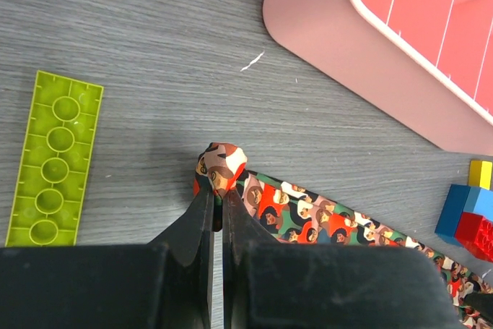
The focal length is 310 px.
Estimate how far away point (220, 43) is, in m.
0.213
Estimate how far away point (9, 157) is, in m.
0.160
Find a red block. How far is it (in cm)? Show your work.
Location: (479, 238)
Endpoints: (469, 250), (492, 224)
Span in pixels = √((492 - 469)² + (250 - 224)²) = 35 px
Physical span ≈ 3.7 cm
Distance = focal length × physical span / span in pixels = 310 × 3.7 / 35 = 32.8 cm
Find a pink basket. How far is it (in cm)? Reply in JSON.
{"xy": [396, 50], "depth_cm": 17.9}
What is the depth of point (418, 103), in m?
0.241
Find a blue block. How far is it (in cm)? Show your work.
Location: (458, 194)
Endpoints: (447, 242), (457, 184)
Span in pixels = √((457 - 447)² + (242 - 184)²) = 59 px
Physical span ≈ 6.8 cm
Distance = focal length × physical span / span in pixels = 310 × 6.8 / 59 = 35.7 cm
